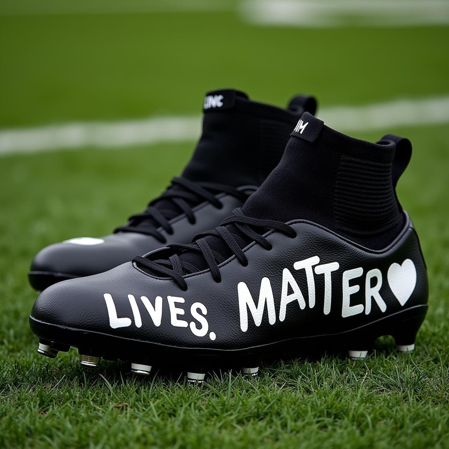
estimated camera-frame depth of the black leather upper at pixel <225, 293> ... 607 mm.
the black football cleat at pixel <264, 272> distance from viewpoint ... 617 mm.
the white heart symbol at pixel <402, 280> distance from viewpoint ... 664 mm.
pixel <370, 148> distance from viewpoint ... 633 mm.
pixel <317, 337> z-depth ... 638 mm.
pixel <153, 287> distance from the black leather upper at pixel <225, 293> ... 50 mm.
